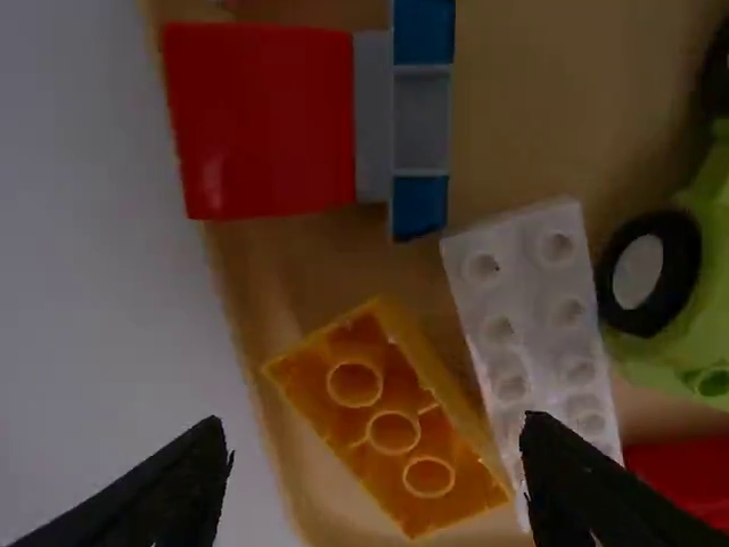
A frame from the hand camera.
Q1. What would it take, sideways and vertically, for the arm to point at the white studded brick at <535, 313>? Answer in centimetres.
A1. Right by 3.9 centimetres, up by 1.7 centimetres

Q2. Check the distance from my fingertips to the orange-yellow brick at <376, 425>. Answer in centimetres.
A2. 1.7 centimetres

Q3. Give me the range from the camera to the white studded brick at <535, 313>. Answer in centimetres.
A3. 10.9 centimetres

